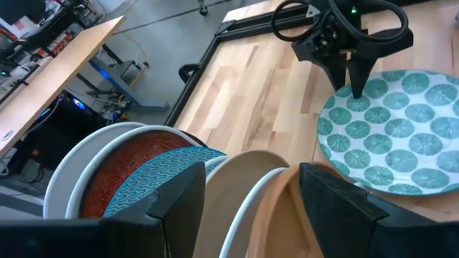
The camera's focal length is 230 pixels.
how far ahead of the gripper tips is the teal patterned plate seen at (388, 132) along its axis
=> Looks like 22.4 centimetres.
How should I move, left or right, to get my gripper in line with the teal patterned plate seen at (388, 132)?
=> Right.
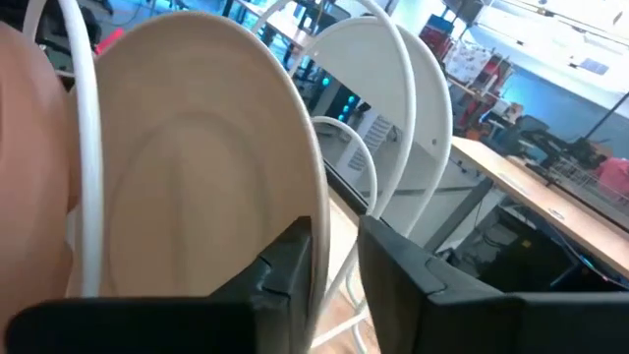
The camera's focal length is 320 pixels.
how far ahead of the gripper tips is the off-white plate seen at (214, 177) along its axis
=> Looks like 5.5 centimetres.
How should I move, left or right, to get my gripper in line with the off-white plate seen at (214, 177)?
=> Left.
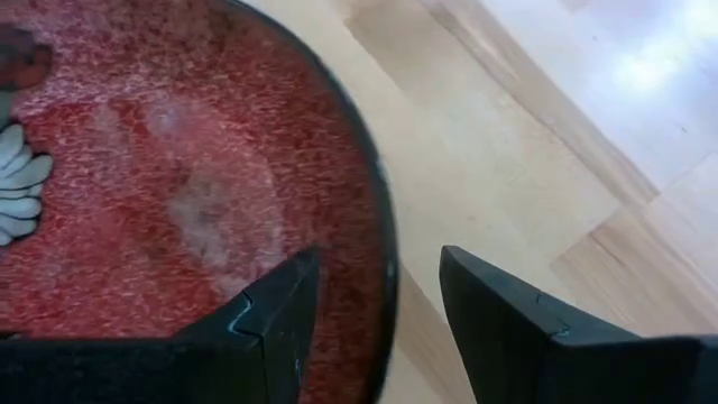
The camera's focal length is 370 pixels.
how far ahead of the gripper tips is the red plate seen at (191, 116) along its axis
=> Looks like 4.3 centimetres.
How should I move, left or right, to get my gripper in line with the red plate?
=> Left.
